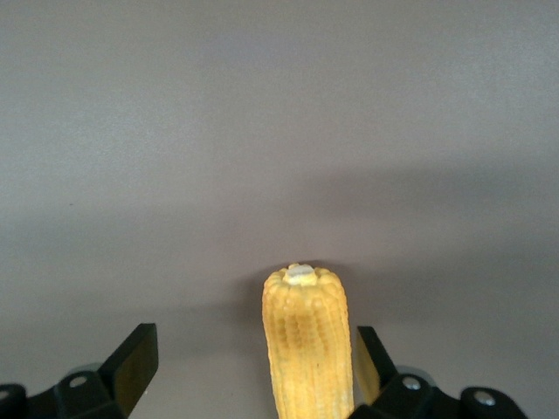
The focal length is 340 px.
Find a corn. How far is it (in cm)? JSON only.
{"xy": [303, 297], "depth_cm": 18.7}
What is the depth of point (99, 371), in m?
0.114
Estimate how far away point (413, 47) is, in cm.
19.6
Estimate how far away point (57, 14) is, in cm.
20.3
